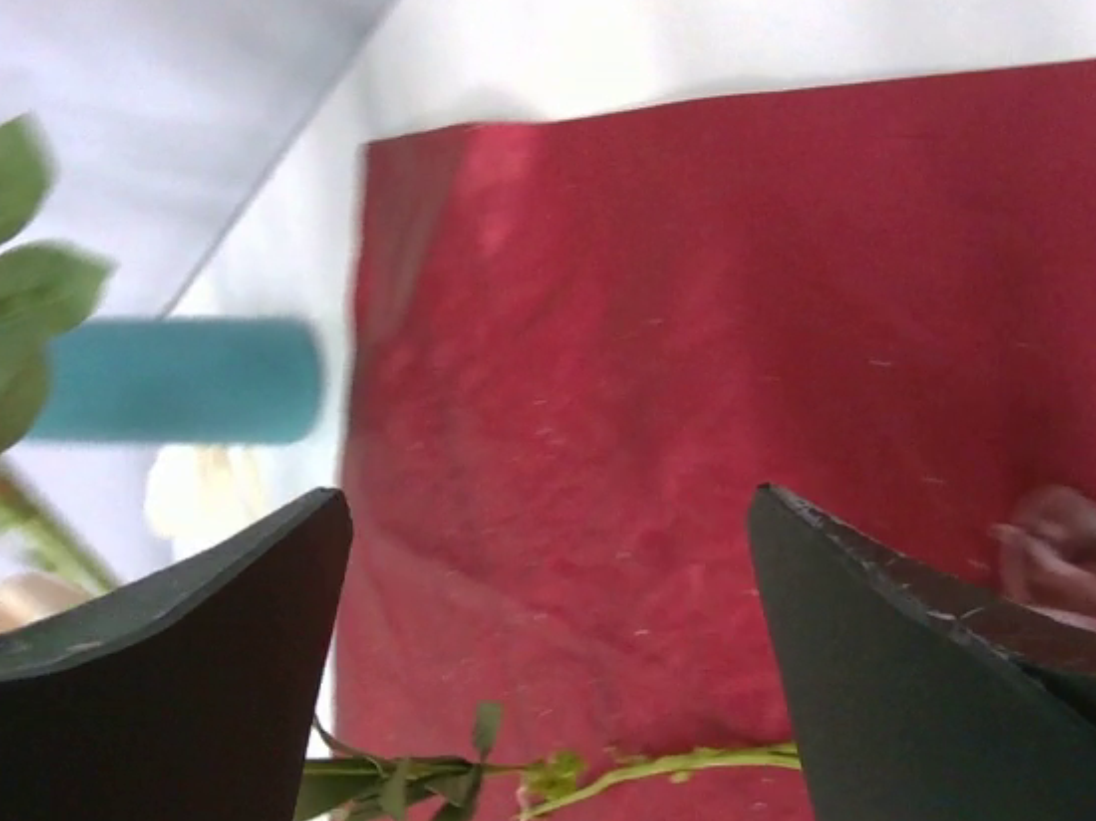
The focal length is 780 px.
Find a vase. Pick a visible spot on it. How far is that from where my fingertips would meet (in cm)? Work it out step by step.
Where the fingertips would meet: at (546, 505), depth ≈ 14.9 cm
Vase: at (206, 381), depth ≈ 52.4 cm
Forward = object depth − fingertip depth = 52.4 − 14.9 = 37.5 cm
Right of the fingertips ≈ -23.3 cm
Down from the fingertips ≈ -4.1 cm
Total distance = √(forward² + right² + down²) = √(37.5² + (-23.3)² + (-4.1)²) = 44.3 cm
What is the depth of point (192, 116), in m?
0.58
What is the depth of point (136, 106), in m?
0.56
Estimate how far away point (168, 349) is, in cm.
51.2
